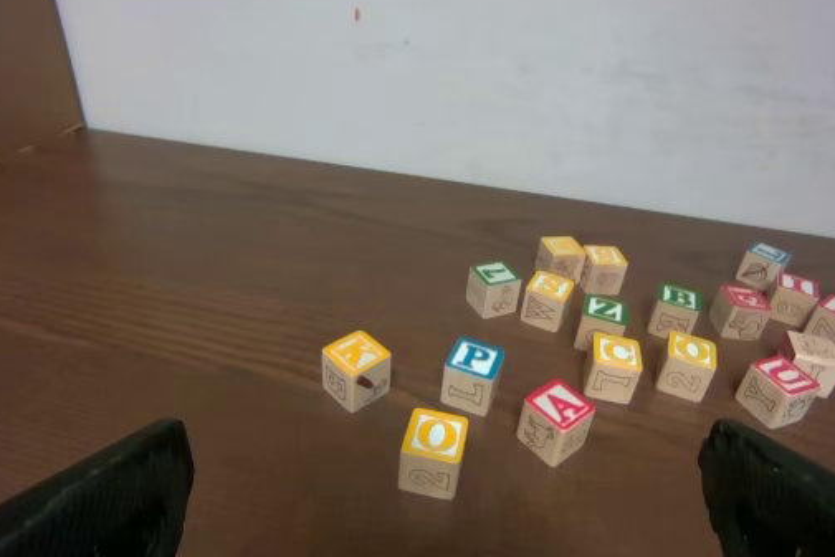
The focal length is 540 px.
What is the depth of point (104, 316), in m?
0.369
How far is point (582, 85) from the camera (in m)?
0.557
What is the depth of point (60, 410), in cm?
29.7
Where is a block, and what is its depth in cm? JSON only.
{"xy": [435, 433], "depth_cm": 27.1}
